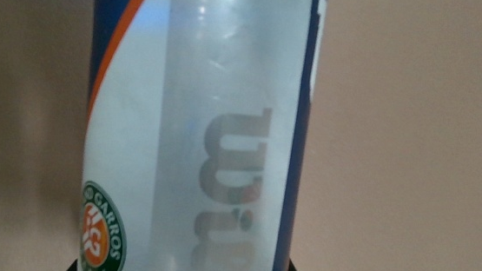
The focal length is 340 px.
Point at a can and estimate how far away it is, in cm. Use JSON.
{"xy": [208, 20], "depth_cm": 7.8}
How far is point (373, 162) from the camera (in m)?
0.174
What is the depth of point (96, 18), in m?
0.088
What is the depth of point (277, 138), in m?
0.089
